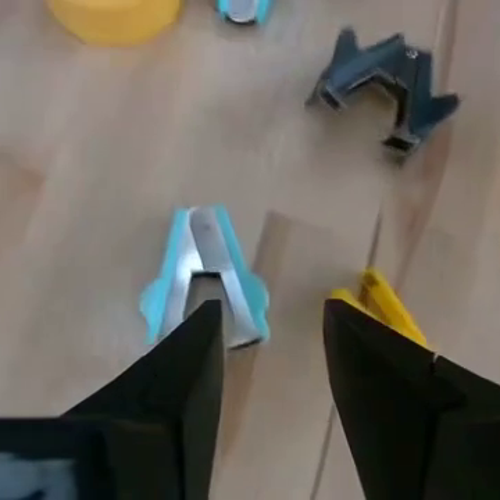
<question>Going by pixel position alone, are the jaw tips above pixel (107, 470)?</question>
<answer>Yes.</answer>
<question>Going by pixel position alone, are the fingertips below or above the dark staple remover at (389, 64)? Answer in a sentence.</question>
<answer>The fingertips appear below the dark staple remover at (389, 64) in the shot.</answer>
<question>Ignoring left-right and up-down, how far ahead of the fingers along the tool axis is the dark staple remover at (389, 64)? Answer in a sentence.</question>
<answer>Only counting the approach direction, the dark staple remover at (389, 64) is forward of the fingertip plane by 0.098 meters.</answer>
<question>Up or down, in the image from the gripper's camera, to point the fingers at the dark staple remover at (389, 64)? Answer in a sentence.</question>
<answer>Going by the hand-eye camera, the hand must shift toward the dark staple remover at (389, 64) up.</answer>
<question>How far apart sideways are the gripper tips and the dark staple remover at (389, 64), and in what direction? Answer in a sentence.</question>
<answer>The lateral shift required before the jaws line up with the dark staple remover at (389, 64) is 0.048 meters right.</answer>
